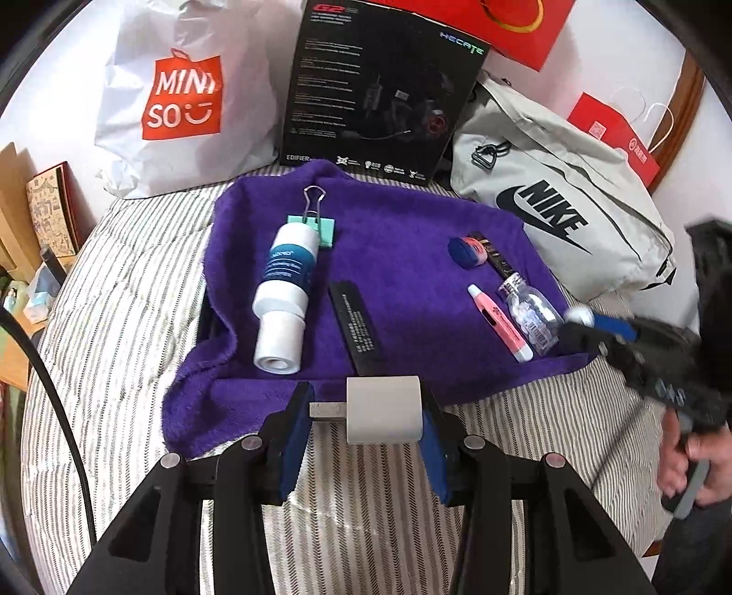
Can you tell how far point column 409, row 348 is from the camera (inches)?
8.2 inches
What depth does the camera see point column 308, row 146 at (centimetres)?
29.8 centimetres
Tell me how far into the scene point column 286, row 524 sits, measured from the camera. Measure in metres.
0.128 metres
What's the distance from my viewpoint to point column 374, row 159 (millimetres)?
323 millimetres
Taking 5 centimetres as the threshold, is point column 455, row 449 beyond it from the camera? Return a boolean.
true
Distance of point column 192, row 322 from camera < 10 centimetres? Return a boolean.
false
